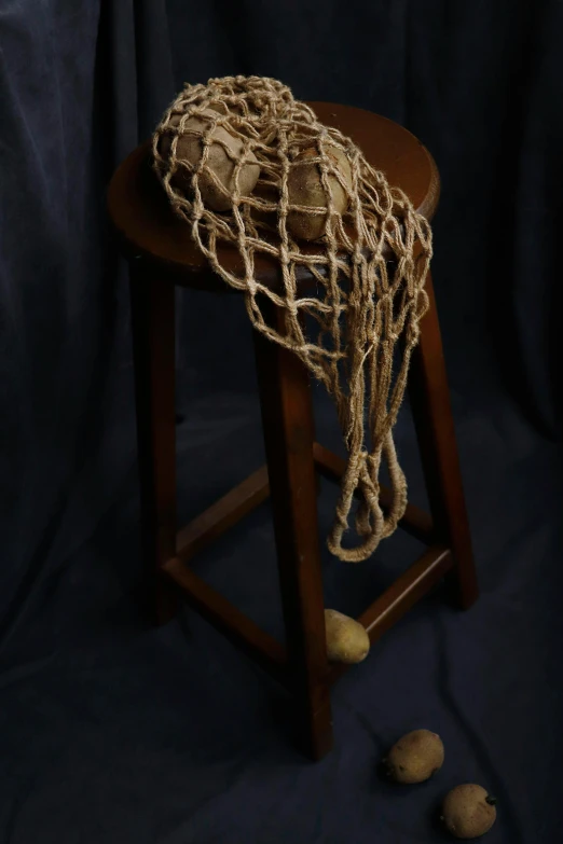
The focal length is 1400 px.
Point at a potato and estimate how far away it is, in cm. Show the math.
Location: (214, 162)
Endpoints: (169, 121), (246, 195)
Apparent size = √((246 − 169)² + (195 − 121)²) = 107 px
Physical size ≈ 8.7 cm
Depth = focal length × physical size ÷ apparent size = 1400 × 8.7 ÷ 107 = 113.8 cm
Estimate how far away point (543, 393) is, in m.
1.718
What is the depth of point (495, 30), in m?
1.519
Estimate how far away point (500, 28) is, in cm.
151.7
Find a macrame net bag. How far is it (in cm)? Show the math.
Location: (338, 262)
Endpoints: (230, 81), (402, 512)
Apparent size = √((402 − 230)² + (512 − 81)²) = 464 px
Physical size ≈ 38.5 cm
Depth = focal length × physical size ÷ apparent size = 1400 × 38.5 ÷ 464 = 116.2 cm
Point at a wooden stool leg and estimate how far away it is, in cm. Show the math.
Location: (297, 530)
Endpoints: (274, 314), (319, 757)
Apparent size = √((319 − 274)² + (757 − 314)²) = 445 px
Physical size ≈ 39.8 cm
Depth = focal length × physical size ÷ apparent size = 1400 × 39.8 ÷ 445 = 125.2 cm
